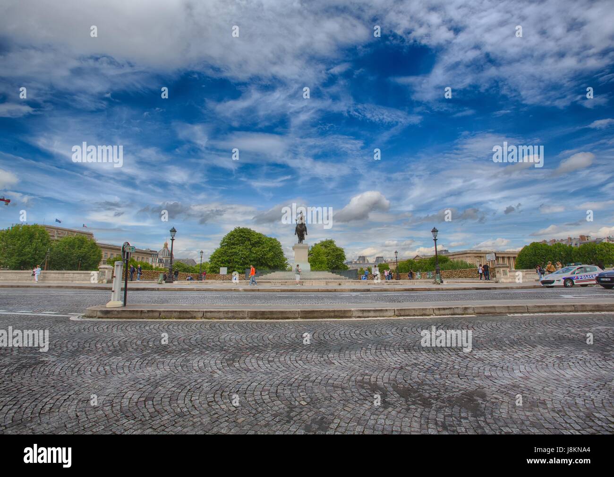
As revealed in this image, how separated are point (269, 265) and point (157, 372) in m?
58.3

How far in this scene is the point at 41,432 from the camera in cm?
277

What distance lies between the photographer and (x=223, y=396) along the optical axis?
11.5ft

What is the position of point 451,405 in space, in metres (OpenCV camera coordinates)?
(1.55, 1.79, 3.22)

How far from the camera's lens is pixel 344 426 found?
2.82 metres

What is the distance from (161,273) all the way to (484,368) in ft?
116

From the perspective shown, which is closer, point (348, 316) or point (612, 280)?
point (348, 316)

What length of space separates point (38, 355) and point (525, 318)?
1125cm

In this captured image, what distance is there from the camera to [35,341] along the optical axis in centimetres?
596

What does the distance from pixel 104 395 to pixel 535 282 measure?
32.1 metres

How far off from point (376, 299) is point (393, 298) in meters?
0.96

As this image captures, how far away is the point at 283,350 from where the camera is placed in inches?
215

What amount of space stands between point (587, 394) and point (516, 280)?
30.9 metres

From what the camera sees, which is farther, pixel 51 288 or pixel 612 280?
pixel 51 288

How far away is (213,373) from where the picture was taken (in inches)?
168

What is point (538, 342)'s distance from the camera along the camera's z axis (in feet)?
19.6

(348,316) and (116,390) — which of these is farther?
(348,316)

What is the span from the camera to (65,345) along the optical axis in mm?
5730

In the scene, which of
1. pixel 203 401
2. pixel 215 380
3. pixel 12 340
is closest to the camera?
pixel 203 401

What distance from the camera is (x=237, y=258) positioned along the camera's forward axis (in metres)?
57.1

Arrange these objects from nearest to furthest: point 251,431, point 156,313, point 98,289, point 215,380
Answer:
point 251,431 < point 215,380 < point 156,313 < point 98,289

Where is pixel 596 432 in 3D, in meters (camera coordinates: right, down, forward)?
(2.60, 1.74, 2.70)
